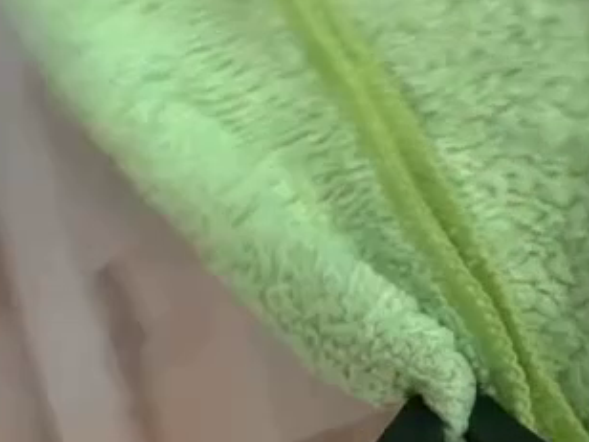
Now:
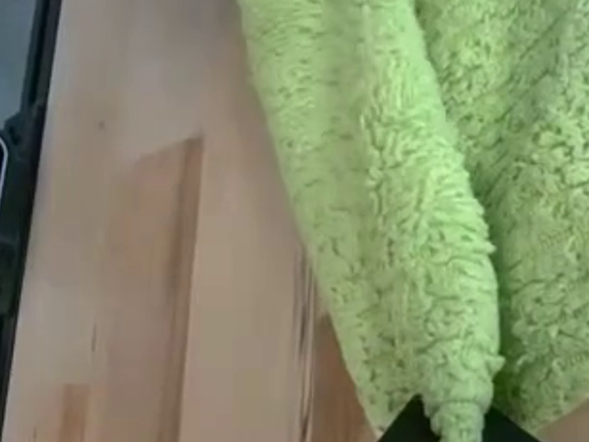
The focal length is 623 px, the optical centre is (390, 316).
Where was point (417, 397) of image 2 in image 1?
on the gripper
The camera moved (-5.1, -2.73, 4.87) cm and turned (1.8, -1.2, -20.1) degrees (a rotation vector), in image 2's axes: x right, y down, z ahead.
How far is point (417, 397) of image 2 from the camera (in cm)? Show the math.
Same point in image 1: it moves with the camera, so can't triangulate
Depth ~ 10.3 cm
